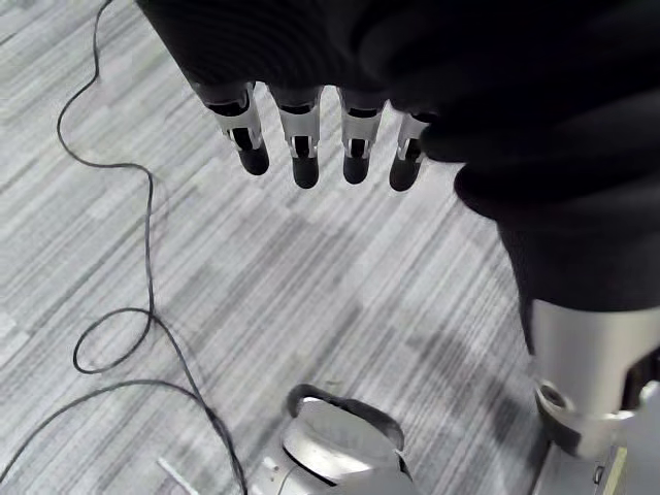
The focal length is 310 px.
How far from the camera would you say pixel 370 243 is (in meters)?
0.60

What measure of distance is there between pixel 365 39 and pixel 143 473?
2.040 ft

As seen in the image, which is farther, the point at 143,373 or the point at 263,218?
the point at 263,218

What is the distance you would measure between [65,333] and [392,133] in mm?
729

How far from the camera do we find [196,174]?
0.64m

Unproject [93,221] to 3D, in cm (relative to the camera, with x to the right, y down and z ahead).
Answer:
(-47.0, -6.4, 59.7)

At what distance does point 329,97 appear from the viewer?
2.367ft

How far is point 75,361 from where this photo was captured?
0.47 m

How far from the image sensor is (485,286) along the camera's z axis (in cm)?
57.1

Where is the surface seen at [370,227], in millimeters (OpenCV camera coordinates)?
(65, -54, 609)

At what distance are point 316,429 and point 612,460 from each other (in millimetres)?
354

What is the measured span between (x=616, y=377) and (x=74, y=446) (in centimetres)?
66.8

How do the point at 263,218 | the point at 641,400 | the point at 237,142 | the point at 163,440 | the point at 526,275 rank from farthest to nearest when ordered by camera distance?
the point at 263,218, the point at 163,440, the point at 237,142, the point at 641,400, the point at 526,275

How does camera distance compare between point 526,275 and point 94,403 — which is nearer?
point 526,275

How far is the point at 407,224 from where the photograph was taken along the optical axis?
61.3 cm

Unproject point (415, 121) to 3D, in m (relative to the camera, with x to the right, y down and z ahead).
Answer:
(0.029, -0.049, 0.115)

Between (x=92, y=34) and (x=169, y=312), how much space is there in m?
0.76

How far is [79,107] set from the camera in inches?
27.19

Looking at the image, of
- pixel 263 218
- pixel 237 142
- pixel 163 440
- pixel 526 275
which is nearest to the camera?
pixel 526 275

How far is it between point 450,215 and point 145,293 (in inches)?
23.24

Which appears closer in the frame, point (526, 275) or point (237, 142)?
point (526, 275)

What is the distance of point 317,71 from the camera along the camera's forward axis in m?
0.07

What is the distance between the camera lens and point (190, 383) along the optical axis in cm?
50.5
